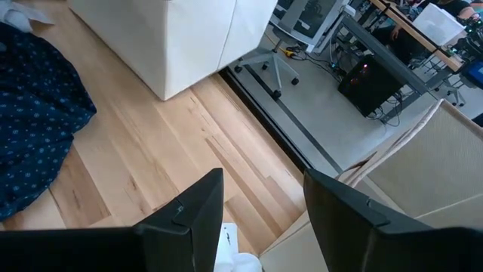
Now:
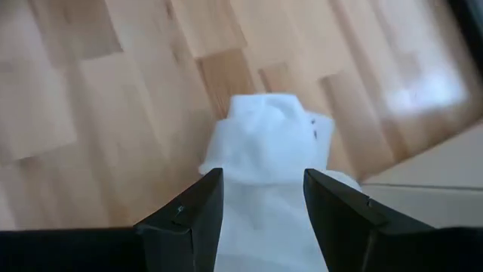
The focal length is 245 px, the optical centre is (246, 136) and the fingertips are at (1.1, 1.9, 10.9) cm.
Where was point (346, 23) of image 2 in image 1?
[231, 169]
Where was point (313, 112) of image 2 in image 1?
[224, 223]
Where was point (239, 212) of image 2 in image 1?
out of view
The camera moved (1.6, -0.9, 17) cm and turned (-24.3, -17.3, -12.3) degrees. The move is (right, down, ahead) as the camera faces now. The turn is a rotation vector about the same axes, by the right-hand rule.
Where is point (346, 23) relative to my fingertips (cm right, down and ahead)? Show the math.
Match in image 1: (231, 169)
Lens distortion: small
With the camera's turn undone = (231, 169) rotated by (24.3, 17.3, 12.3) degrees = (312, 67)
Disparity in y = 67 - 23 = 44 px
Pixels from centre = 67 - 136 = -69 px
Depth = (focal length * move down - pixels from centre * move ahead) / disparity = (245 * (-0.9) - (-69) * 17) / 44 = (-220.5 - (-1173)) / 44 = 952.5 / 44 = 21.6 cm
Right of the camera: about 8.9 cm
Down from the camera: about -10.1 cm
Offset = (right, down, depth) - fingertips = (8.9, -10.1, 21.6) - (1.1, 1.9, 10.9) = (7.8, -12.0, 10.7) cm
If I closed now, would that point be between the fingertips? no
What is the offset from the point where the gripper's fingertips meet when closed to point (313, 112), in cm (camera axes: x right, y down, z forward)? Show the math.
Match in image 1: (224, 223)
Lens distortion: small
With the camera's turn undone = (224, 223) rotated by (24.3, 17.3, 12.3) degrees = (292, 118)
Disparity in x = 292 - 313 = -21 px
Pixels from centre = 292 - 246 = 46 px
Depth = (focal length * move right - pixels from centre * move ahead) / disparity = (245 * 1.6 - 46 * 17) / (-21) = (392 - 782) / (-21) = -390 / (-21) = 18.6 cm
Right of the camera = (x - centre x) * depth / focal length = (313 - 246) * 18.6 / 245 = 5.1 cm
Down from the camera = (y - centre y) * depth / focal length = (112 - 136) * 18.6 / 245 = -1.8 cm
Offset = (right, down, depth) - fingertips = (5.1, -1.8, 18.6) - (1.1, 1.9, 10.9) = (4.0, -3.7, 7.7) cm
If I closed now, would that point be between the fingertips? no
